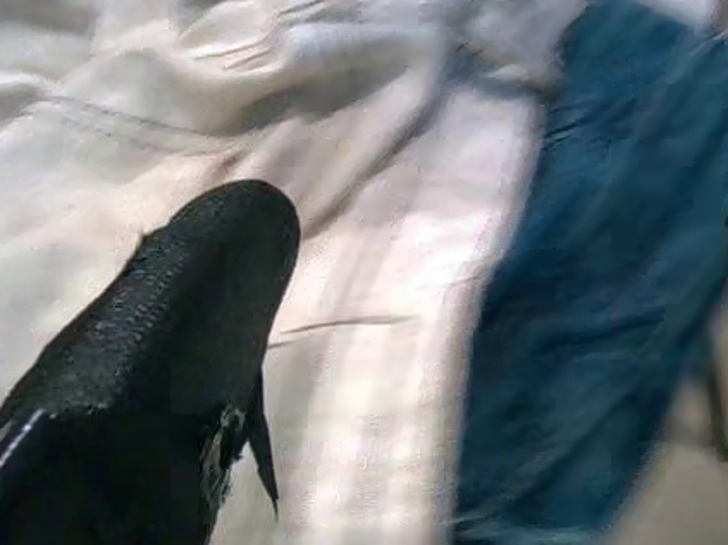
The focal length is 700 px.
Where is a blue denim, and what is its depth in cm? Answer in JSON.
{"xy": [673, 124], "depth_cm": 19.0}
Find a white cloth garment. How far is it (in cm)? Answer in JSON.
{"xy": [271, 7], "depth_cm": 21.0}
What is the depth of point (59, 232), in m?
0.19
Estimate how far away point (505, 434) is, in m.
0.16
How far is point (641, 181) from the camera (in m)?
0.18
